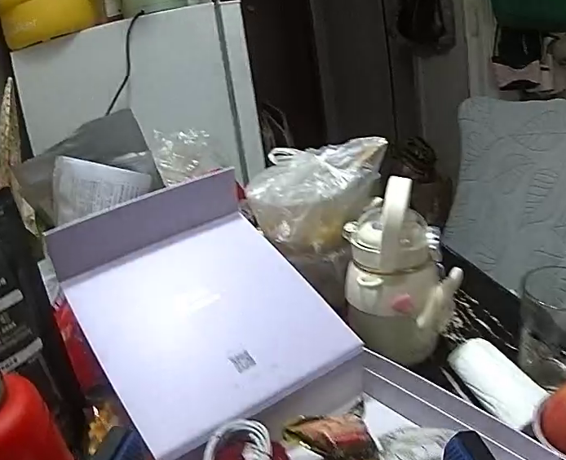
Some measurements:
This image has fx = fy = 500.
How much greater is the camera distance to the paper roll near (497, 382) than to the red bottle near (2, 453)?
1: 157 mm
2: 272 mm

1

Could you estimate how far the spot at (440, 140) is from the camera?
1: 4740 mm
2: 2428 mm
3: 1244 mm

2

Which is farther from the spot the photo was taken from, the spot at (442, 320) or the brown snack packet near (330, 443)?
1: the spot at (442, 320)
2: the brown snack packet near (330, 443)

1

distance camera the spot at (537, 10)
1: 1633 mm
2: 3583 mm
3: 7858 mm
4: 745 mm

1

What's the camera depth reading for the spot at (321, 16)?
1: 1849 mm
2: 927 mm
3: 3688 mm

3

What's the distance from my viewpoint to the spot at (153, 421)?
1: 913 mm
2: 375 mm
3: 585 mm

2

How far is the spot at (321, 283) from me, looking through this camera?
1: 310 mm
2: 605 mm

2

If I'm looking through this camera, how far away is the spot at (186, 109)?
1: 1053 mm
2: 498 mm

1

